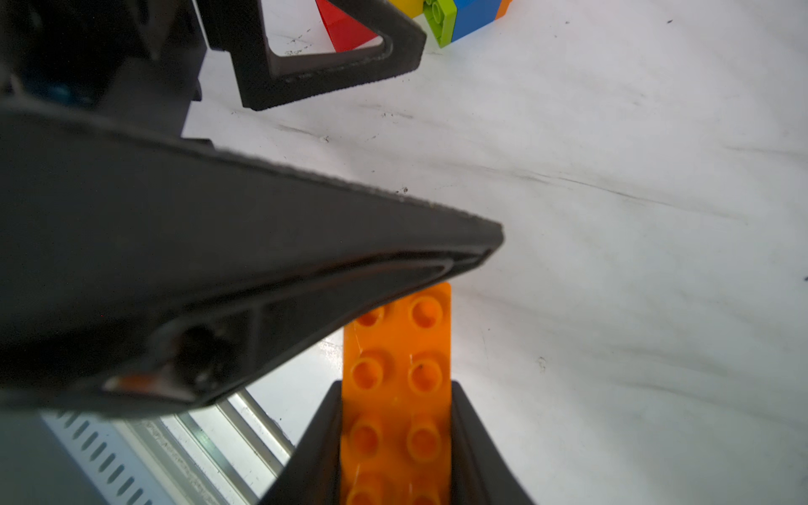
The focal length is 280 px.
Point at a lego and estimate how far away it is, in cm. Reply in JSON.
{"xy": [397, 346], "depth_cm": 7.9}
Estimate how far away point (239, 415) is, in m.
0.22
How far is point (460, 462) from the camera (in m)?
0.07
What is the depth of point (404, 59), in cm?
11.3
